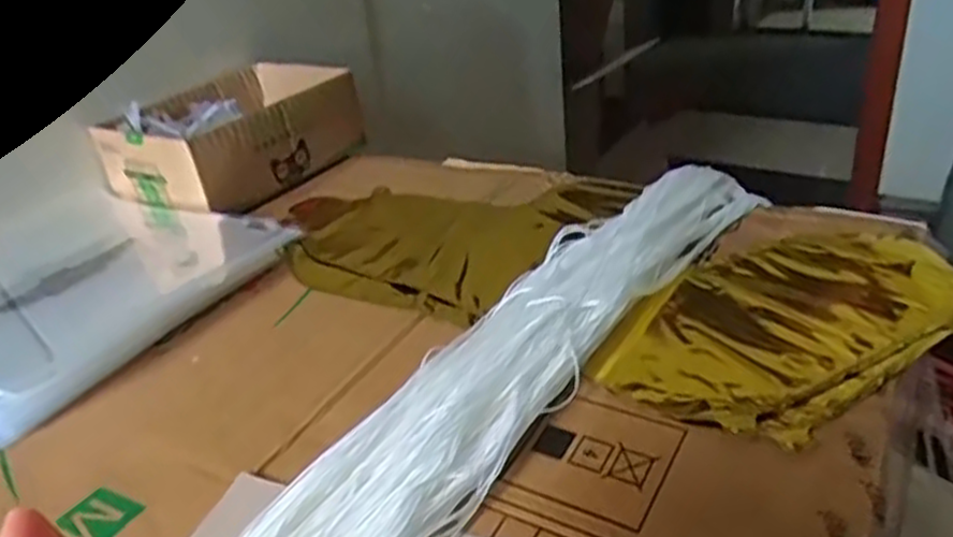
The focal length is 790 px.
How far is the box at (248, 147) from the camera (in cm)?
68.4
